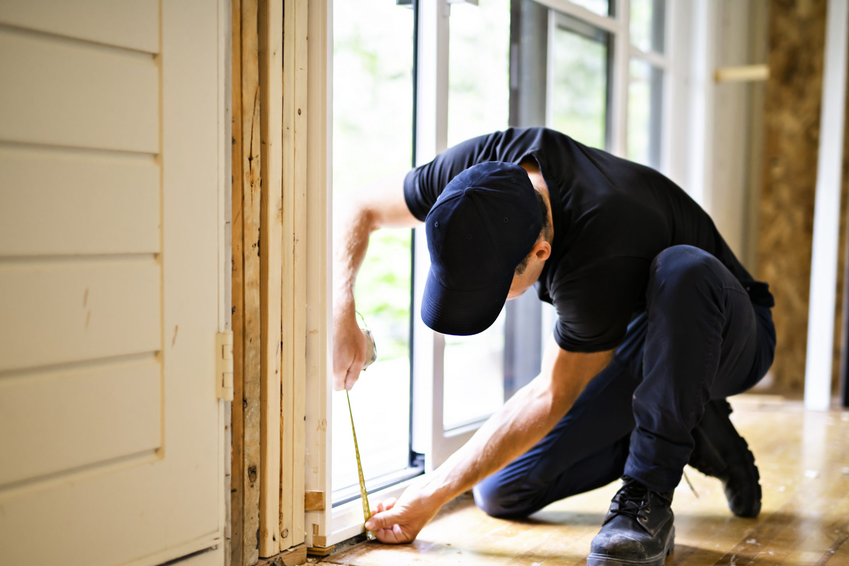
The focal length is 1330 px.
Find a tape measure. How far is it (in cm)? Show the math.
Pixel: (354, 427)
Opposite edges: (363, 330), (367, 538)
Size in pixels = √((367 − 363)² + (538 − 330)²) = 208 px
Real size ≈ 35.3 cm
Distance from the camera = focal length × real size ÷ size in pixels = 1330 × 35.3 ÷ 208 = 225.7 cm
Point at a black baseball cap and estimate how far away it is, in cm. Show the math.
Pixel: (477, 245)
Opposite edges: (447, 333), (507, 163)
Size in pixels = √((507 − 447)² + (333 − 163)²) = 180 px
Real size ≈ 26.6 cm
Distance from the camera = focal length × real size ÷ size in pixels = 1330 × 26.6 ÷ 180 = 196.5 cm
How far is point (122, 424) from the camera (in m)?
1.82
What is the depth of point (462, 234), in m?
1.95
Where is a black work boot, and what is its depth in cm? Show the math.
Pixel: (727, 459)
Opposite edges: (705, 406), (752, 516)
Size in pixels = √((752 − 705)² + (516 − 406)²) = 120 px
Real size ≈ 22.1 cm
Distance from the camera = focal length × real size ÷ size in pixels = 1330 × 22.1 ÷ 120 = 244.9 cm
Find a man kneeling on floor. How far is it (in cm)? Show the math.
Pixel: (605, 333)
Opposite edges: (443, 154), (742, 516)
Size in pixels = √((742 − 443)² + (516 − 154)²) = 470 px
Real size ≈ 76.9 cm
Distance from the camera = focal length × real size ÷ size in pixels = 1330 × 76.9 ÷ 470 = 217.6 cm
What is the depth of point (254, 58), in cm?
199.0
